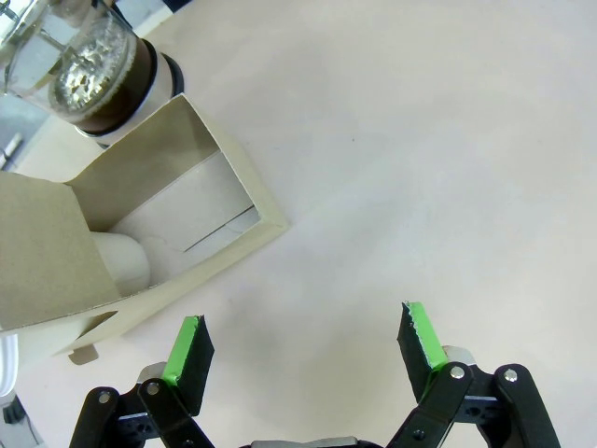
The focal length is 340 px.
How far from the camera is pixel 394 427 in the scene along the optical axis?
222 millimetres

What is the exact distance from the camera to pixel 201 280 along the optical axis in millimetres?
237

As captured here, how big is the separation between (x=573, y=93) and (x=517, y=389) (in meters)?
0.301

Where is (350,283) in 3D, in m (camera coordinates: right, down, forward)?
(0.037, 0.039, 0.237)

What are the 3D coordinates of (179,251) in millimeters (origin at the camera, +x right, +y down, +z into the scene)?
(-93, 18, 254)

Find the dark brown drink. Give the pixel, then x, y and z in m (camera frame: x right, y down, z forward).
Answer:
[121,98], at (-0.118, -0.088, 0.194)

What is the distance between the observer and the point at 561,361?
20.7cm

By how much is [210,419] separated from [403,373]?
0.158 metres

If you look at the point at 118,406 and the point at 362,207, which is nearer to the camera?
the point at 118,406

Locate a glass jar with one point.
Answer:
[89,64]

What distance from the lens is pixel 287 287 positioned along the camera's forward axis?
24.2cm

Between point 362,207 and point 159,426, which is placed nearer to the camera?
point 159,426

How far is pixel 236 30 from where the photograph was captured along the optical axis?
0.874 ft

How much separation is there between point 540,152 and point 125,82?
319mm

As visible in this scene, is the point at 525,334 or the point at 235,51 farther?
the point at 235,51

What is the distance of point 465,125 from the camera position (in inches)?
9.26

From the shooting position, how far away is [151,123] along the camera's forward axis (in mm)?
178

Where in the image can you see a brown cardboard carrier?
[140, 243]

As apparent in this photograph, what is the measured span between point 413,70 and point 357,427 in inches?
11.22

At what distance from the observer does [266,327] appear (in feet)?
0.791
